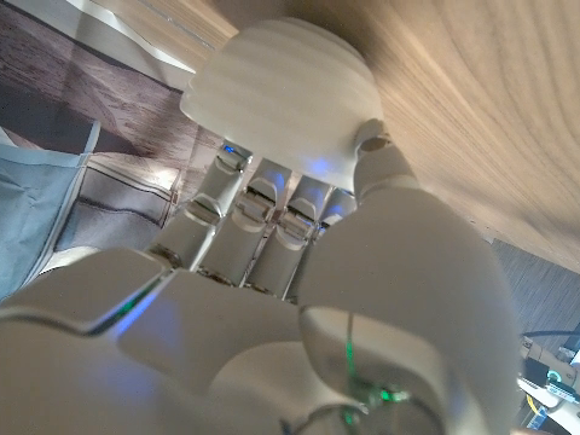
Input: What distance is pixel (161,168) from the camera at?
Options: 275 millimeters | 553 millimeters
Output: 553 millimeters
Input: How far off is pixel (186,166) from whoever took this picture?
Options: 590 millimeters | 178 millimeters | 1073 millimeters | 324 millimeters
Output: 590 millimeters
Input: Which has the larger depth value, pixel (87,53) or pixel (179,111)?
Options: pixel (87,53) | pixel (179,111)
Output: pixel (179,111)
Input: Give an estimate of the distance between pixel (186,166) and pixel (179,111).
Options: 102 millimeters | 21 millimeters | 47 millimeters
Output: 102 millimeters
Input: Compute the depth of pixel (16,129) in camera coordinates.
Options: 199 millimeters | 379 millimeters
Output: 379 millimeters
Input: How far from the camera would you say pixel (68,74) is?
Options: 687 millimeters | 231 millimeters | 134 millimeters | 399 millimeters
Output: 399 millimeters
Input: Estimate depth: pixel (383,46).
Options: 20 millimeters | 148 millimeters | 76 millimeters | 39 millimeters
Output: 148 millimeters
